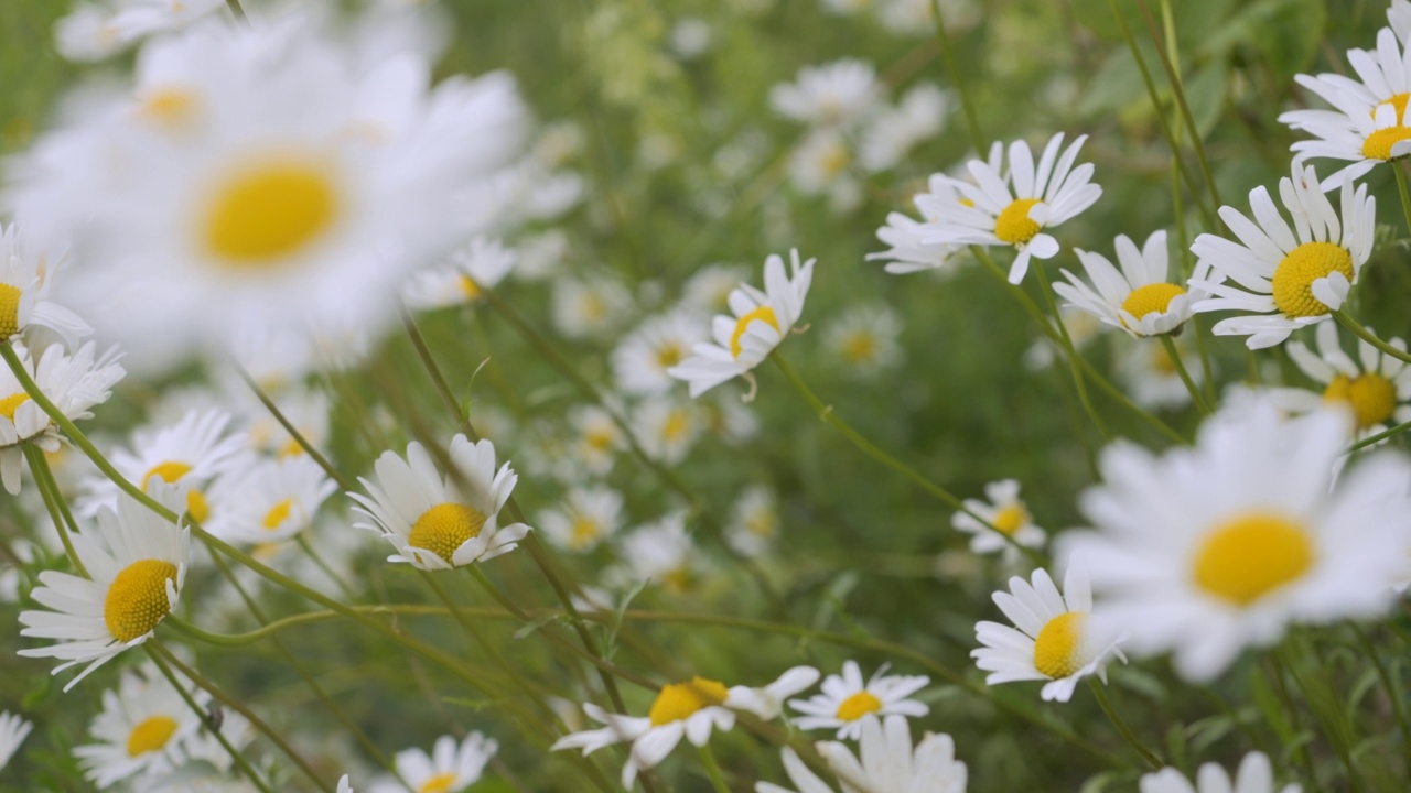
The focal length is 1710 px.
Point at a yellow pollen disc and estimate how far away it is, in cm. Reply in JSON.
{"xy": [270, 214], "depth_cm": 20.4}
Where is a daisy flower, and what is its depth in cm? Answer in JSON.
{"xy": [684, 718], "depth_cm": 26.6}
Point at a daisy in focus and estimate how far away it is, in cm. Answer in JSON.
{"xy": [1285, 259], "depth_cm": 27.2}
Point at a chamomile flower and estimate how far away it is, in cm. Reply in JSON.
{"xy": [114, 586], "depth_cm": 28.4}
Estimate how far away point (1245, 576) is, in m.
0.193
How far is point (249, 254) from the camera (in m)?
0.201
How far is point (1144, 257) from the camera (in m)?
0.285
